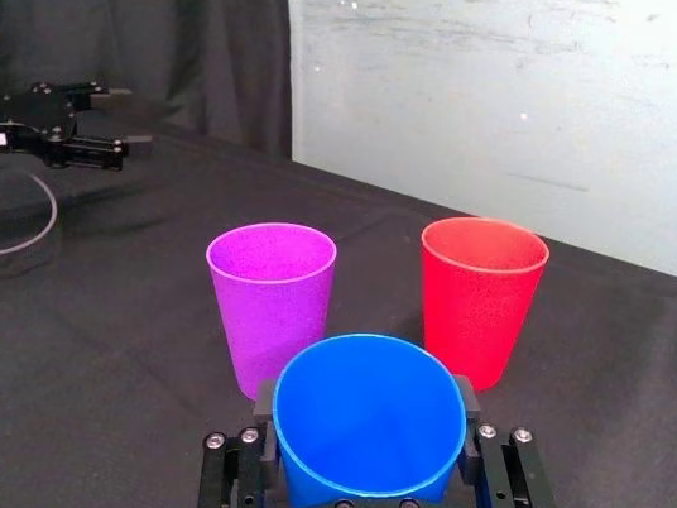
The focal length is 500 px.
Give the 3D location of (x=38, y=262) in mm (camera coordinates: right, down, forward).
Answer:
(-239, 7, 390)

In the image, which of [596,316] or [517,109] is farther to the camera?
[517,109]

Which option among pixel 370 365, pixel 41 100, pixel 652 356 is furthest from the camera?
pixel 41 100

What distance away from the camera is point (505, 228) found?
0.914ft

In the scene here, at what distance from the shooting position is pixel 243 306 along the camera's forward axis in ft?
0.744

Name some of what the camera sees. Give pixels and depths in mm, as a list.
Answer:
- blue cup (365, 420): 190 mm
- purple cup (272, 301): 222 mm

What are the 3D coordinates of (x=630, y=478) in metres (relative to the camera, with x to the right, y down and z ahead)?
(0.134, 0.103, 0.230)

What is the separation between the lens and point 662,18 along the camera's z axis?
57.4cm

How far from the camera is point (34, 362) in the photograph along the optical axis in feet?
0.942

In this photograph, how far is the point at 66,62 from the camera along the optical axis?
29.85 inches

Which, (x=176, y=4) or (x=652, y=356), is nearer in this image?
(x=652, y=356)

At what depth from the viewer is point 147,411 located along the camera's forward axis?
0.256 m

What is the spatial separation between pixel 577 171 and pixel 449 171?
20.0 centimetres

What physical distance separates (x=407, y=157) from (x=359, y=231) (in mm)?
442

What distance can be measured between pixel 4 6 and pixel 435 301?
0.771m

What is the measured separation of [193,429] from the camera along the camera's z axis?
0.247 m

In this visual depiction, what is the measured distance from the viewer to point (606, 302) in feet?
1.185

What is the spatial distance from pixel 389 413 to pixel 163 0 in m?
0.835
